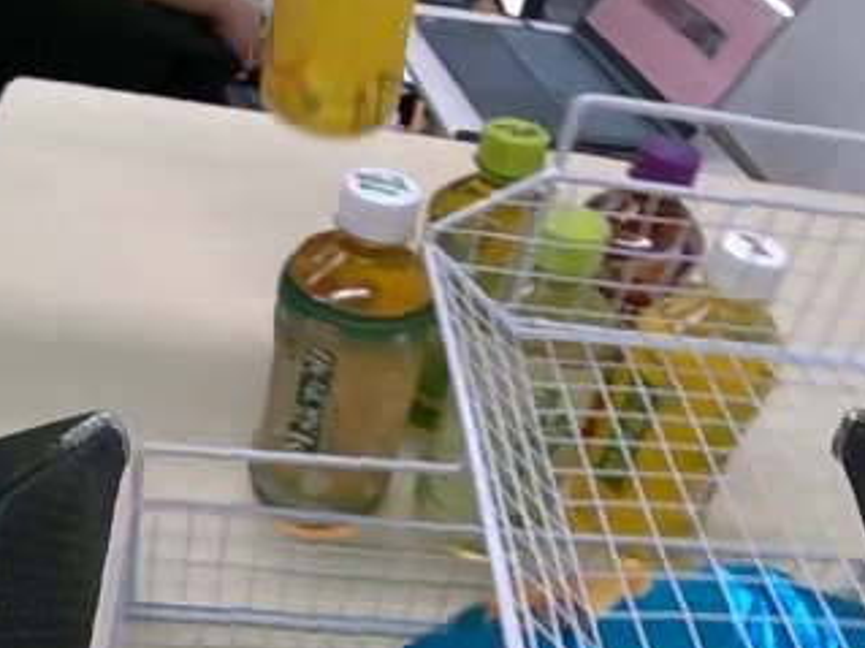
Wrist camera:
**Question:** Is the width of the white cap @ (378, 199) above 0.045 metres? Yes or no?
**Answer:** no

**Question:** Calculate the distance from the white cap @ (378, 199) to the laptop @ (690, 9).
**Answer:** 0.921 metres

